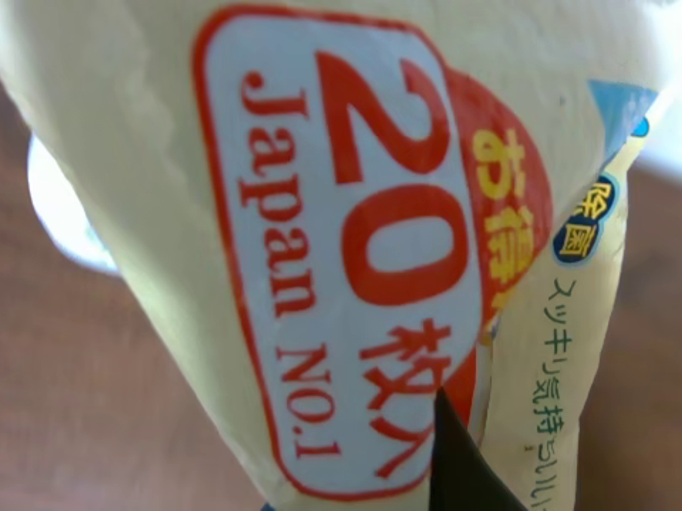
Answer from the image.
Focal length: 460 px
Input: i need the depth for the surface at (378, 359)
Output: 60mm.
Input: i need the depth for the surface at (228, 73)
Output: 51mm.
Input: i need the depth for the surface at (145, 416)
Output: 186mm.
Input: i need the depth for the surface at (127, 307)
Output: 195mm.
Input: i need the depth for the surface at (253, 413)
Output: 61mm.
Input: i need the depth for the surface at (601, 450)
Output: 219mm.
